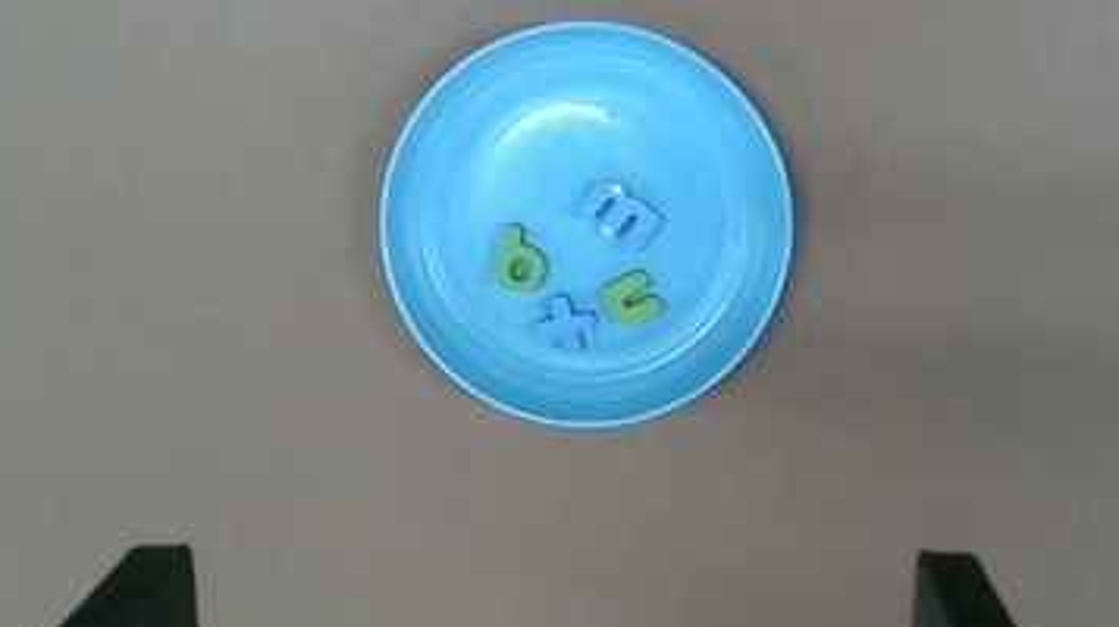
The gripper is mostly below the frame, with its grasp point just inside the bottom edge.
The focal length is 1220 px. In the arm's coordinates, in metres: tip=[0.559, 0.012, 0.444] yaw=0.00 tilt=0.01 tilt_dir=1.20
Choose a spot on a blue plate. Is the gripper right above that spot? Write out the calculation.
Blue plate: pixel (556, 111)
Spot straight below the gripper: (608, 217)
Gap right in the image ≈ -0.024 m
Gap up in the image ≈ 0.053 m
Image right, in the arm's axes = (cos(yaw), sin(yaw)) = (cos(0.00), sin(0.00)) = (1.000, 0.000)
Image up, in the arm's axes = (-sin(yaw), cos(yaw)) = (0.000, 1.000)
Move = gap right × image right + gap up × image up = -0.024 × (1.000, 0.000) + 0.053 × (0.000, 1.000) = (-0.024, 0.053) m
Target = tip + move = (0.559, 0.012) + (-0.024, 0.053) = (0.535, 0.065) m
Length of the move = √((-0.024)² + 0.053²) = 0.058 m
Lined up (within 0.02 m)? 0.058 ≥ 0.02, so no
